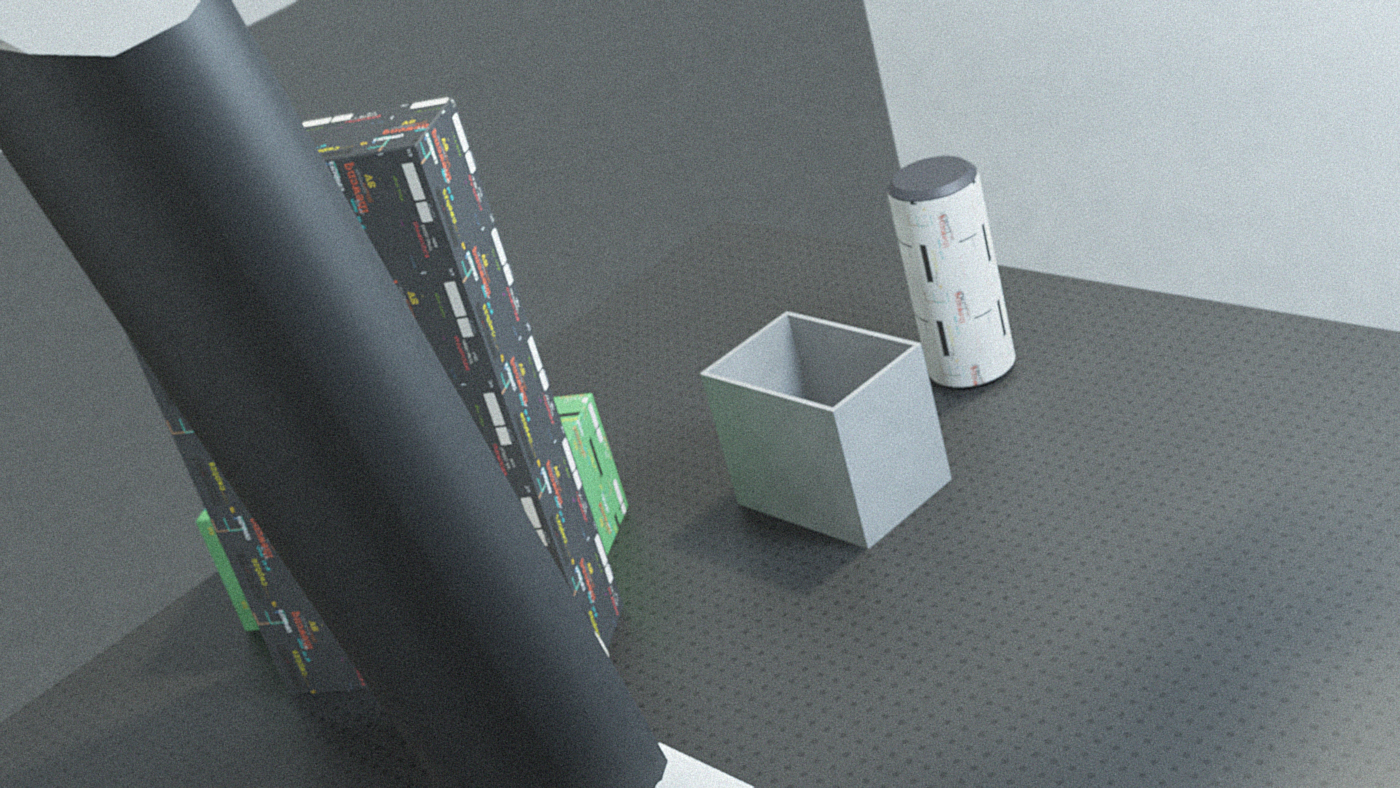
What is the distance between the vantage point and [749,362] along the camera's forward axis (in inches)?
43.67

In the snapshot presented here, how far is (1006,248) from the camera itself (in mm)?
1603

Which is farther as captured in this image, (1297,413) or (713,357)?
(713,357)

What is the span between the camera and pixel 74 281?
4392 millimetres

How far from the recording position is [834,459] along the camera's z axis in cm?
103.8

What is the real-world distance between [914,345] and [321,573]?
52.1cm

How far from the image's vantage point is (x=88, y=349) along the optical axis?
4035mm

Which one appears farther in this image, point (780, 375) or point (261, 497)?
point (780, 375)

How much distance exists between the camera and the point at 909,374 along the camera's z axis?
3.454ft

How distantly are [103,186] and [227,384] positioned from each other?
0.225 ft

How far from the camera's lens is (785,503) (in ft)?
3.59

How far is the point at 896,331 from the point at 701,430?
0.485ft

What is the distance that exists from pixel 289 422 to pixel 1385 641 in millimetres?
555

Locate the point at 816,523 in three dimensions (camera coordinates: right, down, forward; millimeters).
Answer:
(64, 72, 1082)

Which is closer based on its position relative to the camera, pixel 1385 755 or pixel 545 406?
pixel 1385 755

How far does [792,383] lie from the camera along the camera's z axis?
3.732 ft

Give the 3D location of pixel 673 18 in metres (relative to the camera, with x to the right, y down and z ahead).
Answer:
(-0.067, -0.944, 4.921)
